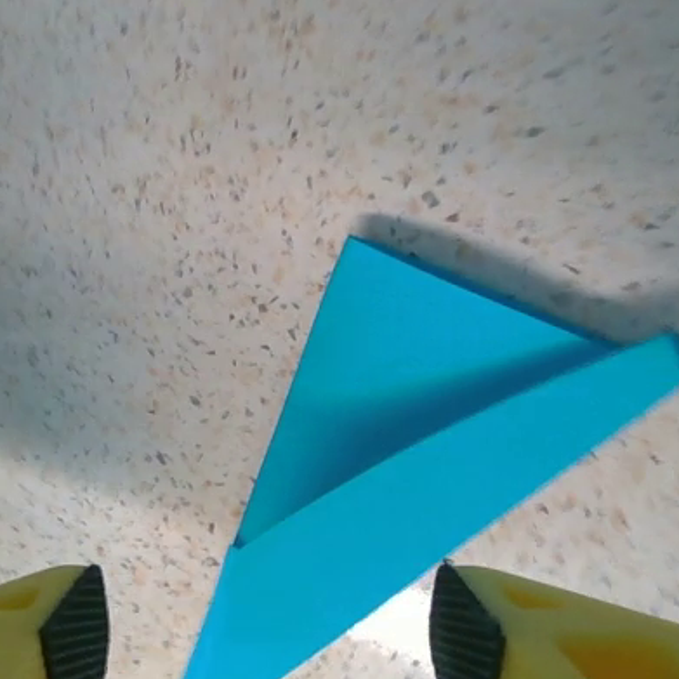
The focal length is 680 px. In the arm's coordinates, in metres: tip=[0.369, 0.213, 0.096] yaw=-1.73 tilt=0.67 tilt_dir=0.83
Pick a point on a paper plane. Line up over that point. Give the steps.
Paper plane: at (431, 445)
Spot straight below the gripper: (466, 455)
Error right in the image: about -0.009 m
Error up in the image: about 0.001 m
Image right, in the arm's axes = (cos(yaw), sin(yaw)) = (cos(-1.73), sin(-1.73)) = (-0.159, -0.987)
Image up, in the arm's axes = (-sin(yaw), cos(yaw)) = (0.987, -0.159)
Move = error right * image right + error up * image up = -0.009 * (-0.159, -0.987) + 0.001 * (0.987, -0.159) = (0.002, 0.009) m
Goal = tip + move = (0.369, 0.213) + (0.002, 0.009) = (0.371, 0.222) m
Distance to move = sqrt(0.002^2 + 0.009^2) = 0.009 m
Lined up to begin with (within 0.02 m)? 0.009 < 0.02, so yes
